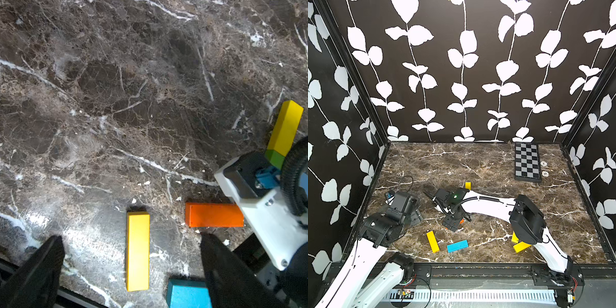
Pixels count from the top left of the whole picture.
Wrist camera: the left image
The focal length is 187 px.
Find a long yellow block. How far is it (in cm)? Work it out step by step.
Position in the image: (137, 251)
Edge pixels: (125, 249), (149, 249)
Apparent span = 149 - 125 = 24 px
Physical span: about 3.3 cm
Distance = focal length * physical span / apparent span = 187 * 3.3 / 24 = 25.7 cm
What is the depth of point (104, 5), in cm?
28.4
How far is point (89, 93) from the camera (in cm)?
26.8
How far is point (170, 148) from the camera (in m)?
0.285
